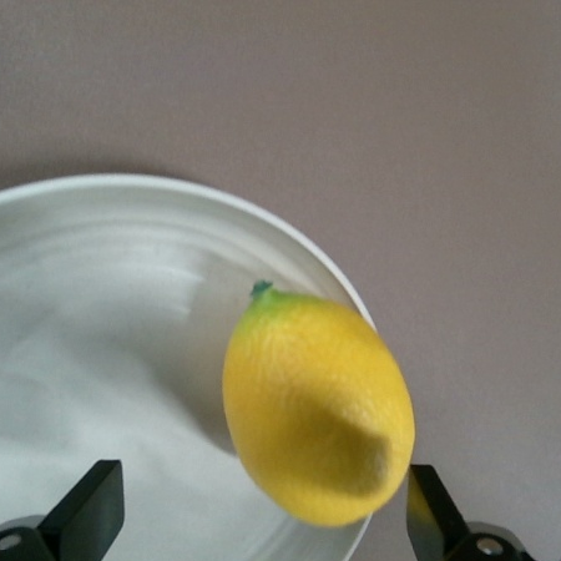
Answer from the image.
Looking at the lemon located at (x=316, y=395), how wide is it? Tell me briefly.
Maybe 0.063 meters.
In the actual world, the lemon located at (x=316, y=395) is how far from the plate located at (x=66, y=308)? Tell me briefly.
Around 0.084 meters, point to point.
